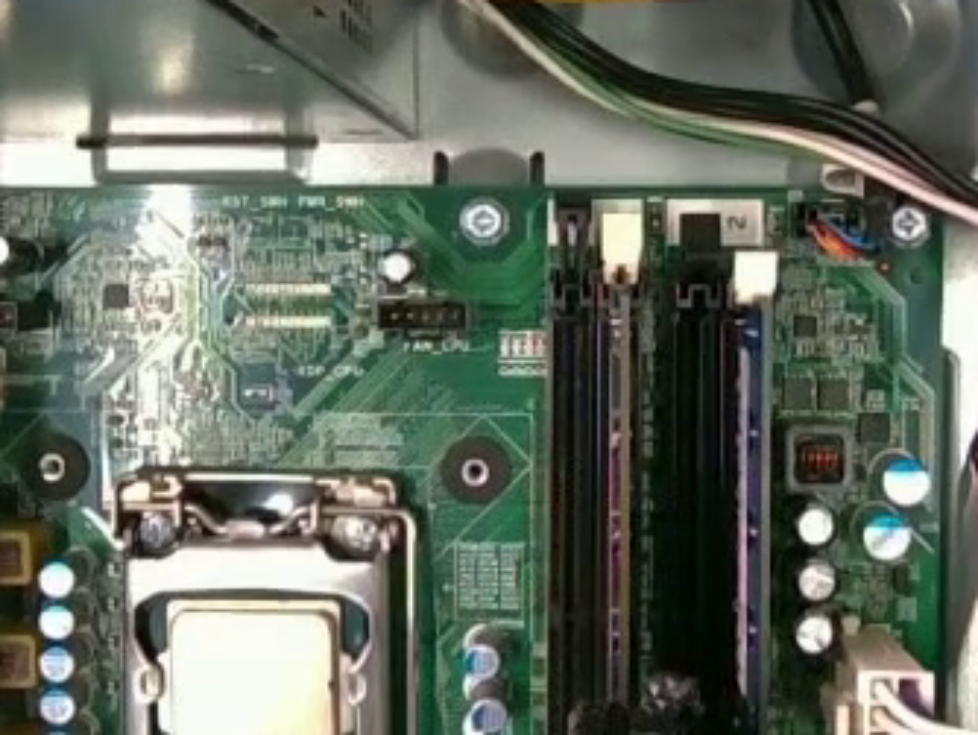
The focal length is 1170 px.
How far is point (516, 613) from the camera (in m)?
0.201
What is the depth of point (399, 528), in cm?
20.1
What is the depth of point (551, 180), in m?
0.209
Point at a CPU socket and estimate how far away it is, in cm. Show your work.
Position in the image: (270, 663)
Edges: (127, 661), (411, 661)
Size in the image = 411 - 127 = 284 px
True size: about 4.8 cm
Distance = focal length * true size / size in the image = 1170 * 4.8 / 284 = 19.8 cm
